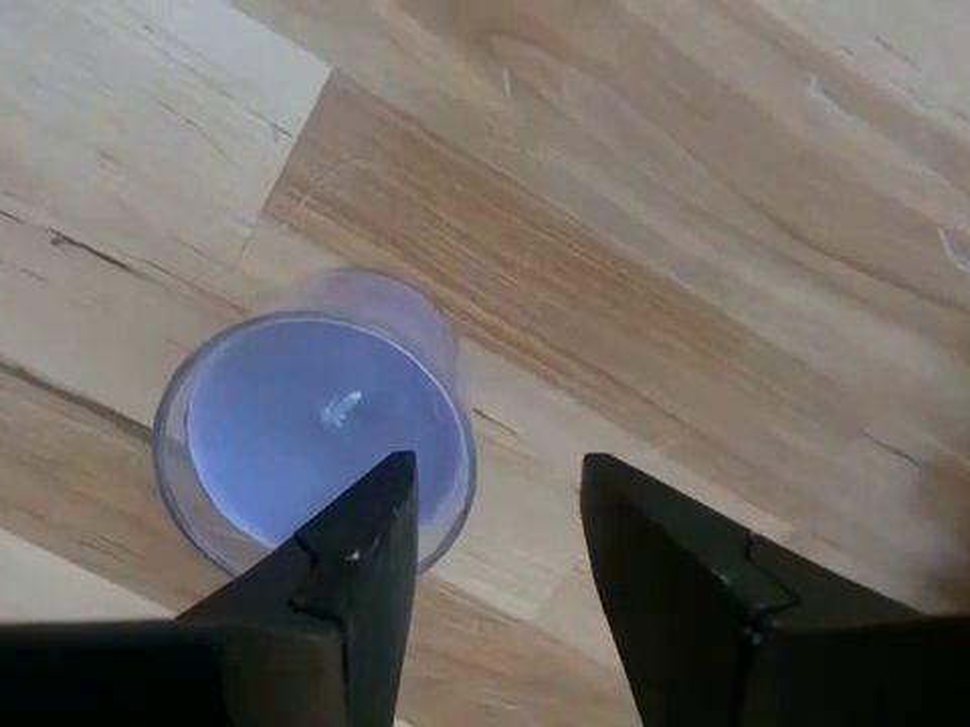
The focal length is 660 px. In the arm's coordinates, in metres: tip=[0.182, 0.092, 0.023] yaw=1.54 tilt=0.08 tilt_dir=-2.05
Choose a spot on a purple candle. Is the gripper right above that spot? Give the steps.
Purple candle: at (312, 423)
Where the gripper would land: (509, 394)
Gap right in the image ~ -0.036 m
Gap up in the image ~ 0.005 m (measured in the arm's xy plane; from this camera angle, the point appears below the landing spot)
Image right, in the arm's axes = (cos(yaw), sin(yaw)) = (cos(1.54), sin(1.54)) = (0.031, 1.000)
Image up, in the arm's axes = (-sin(yaw), cos(yaw)) = (-1.000, 0.031)
Move = gap right * image right + gap up * image up = -0.036 * (0.031, 1.000) + 0.005 * (-1.000, 0.031) = (-0.006, -0.036) m
Target = tip + move = (0.182, 0.092) + (-0.006, -0.036) = (0.176, 0.056) m
Length of the move = sqrt((-0.006)**2 + (-0.036)**2) = 0.036 m
Lined up (within 0.02 m)? 0.036 >= 0.02, so no
